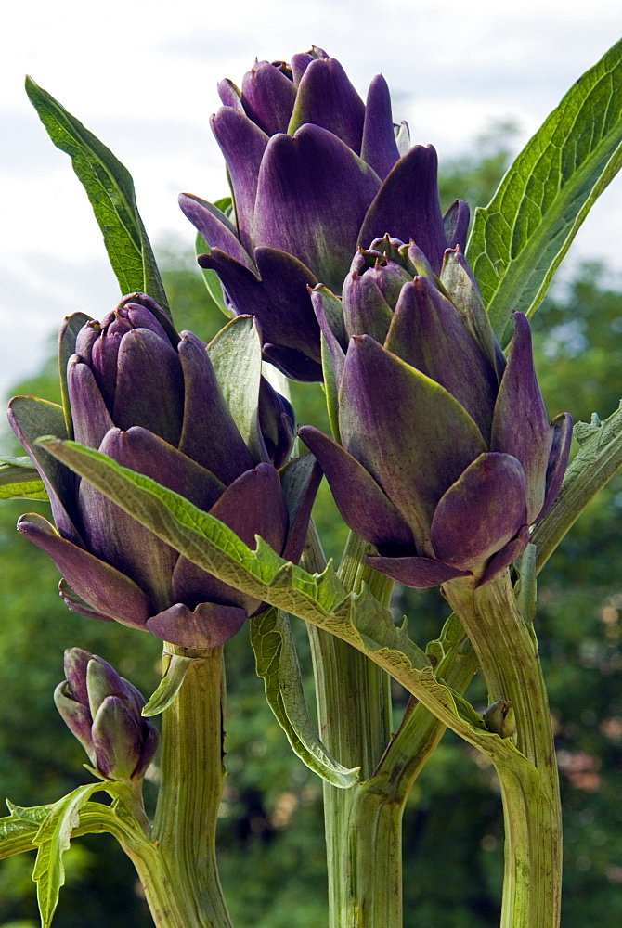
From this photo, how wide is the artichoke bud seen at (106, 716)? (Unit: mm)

25mm

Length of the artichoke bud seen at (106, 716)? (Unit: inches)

1.8in

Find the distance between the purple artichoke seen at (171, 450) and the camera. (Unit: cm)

39.3cm

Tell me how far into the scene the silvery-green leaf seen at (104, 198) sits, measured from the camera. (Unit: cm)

47.9cm

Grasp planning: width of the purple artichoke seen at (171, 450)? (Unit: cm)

9.4cm

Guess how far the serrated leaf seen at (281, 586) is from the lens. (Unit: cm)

37.6cm

